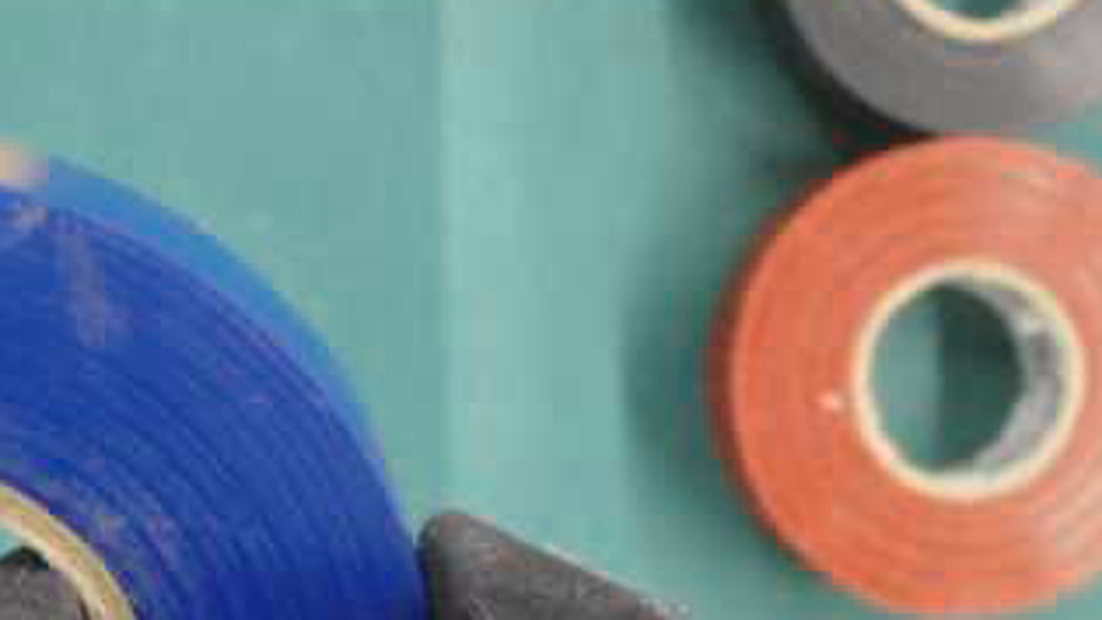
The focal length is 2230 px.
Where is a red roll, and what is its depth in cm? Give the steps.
Location: (1016, 225)
Edge pixels: (856, 171), (1068, 594)
Size in the image = sqrt((1068 - 856)^2 + (594 - 171)^2) = 473 px
True size: about 7.4 cm
Depth = focal length * true size / size in the image = 2230 * 7.4 / 473 = 34.9 cm
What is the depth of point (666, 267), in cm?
36.1
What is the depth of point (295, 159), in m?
0.357
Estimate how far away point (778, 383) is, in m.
0.345
